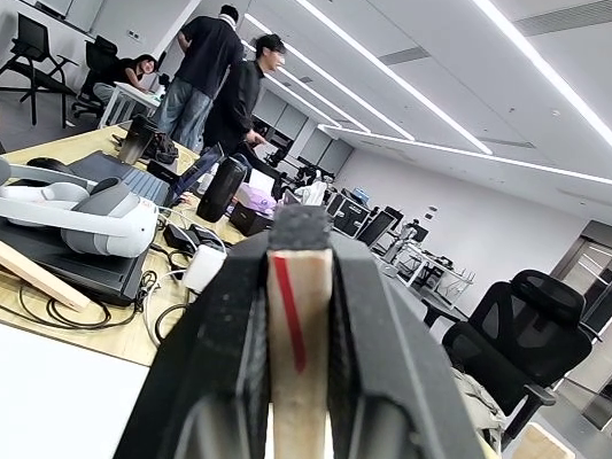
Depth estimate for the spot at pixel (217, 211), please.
44.6 in.

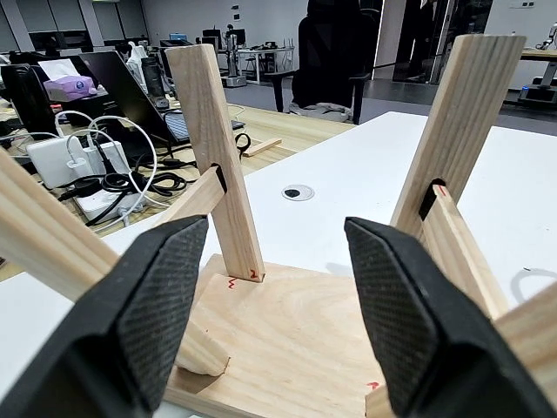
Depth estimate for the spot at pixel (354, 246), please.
3.7 in.

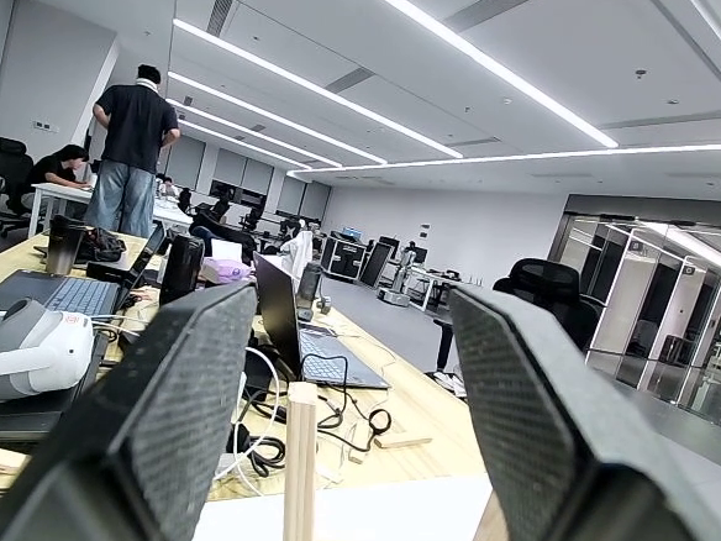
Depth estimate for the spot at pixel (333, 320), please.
57.5 in.

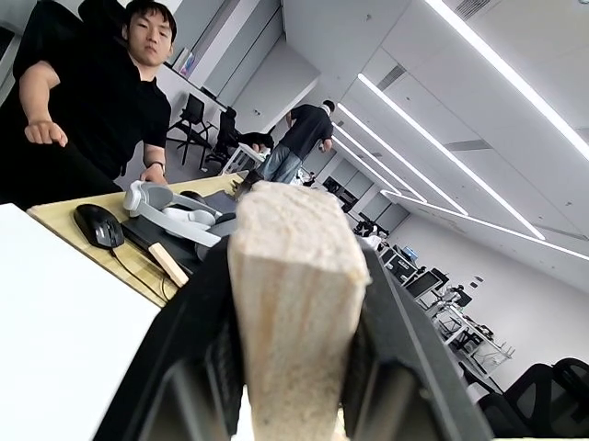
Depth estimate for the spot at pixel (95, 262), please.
18.7 in.

